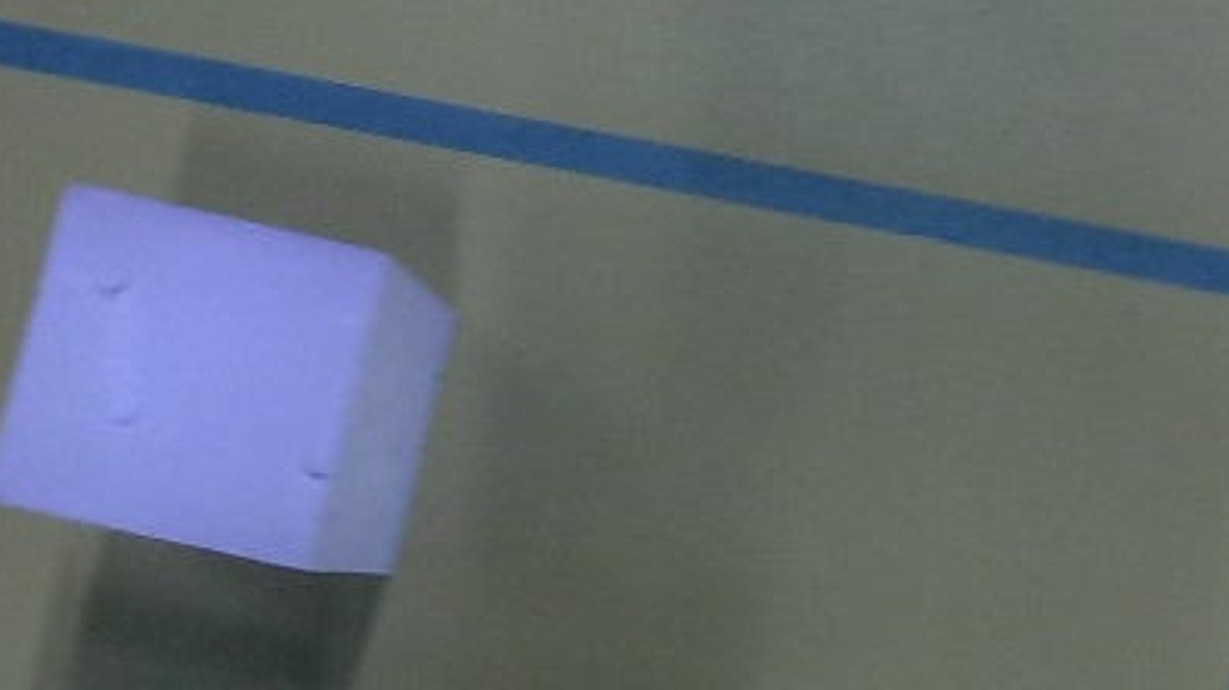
<question>What distance separates the purple block from the camera?</question>
<answer>The range from the camera to the purple block is 260 mm.</answer>
<question>I'm about to grab the purple block. How wide is it?</question>
<answer>The purple block measures 80 mm across.</answer>
